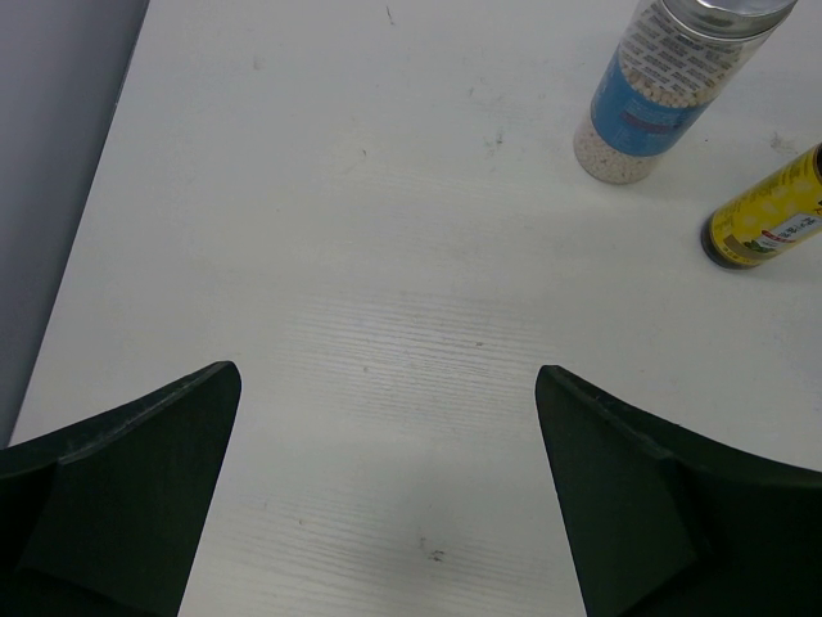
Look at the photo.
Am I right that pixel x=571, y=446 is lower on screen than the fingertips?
yes

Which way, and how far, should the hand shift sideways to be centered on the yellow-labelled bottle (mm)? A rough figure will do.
199 to the right

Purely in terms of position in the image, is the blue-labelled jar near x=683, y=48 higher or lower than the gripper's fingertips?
higher

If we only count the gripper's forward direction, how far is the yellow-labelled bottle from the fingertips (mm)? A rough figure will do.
124

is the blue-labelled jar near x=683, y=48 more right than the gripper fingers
yes

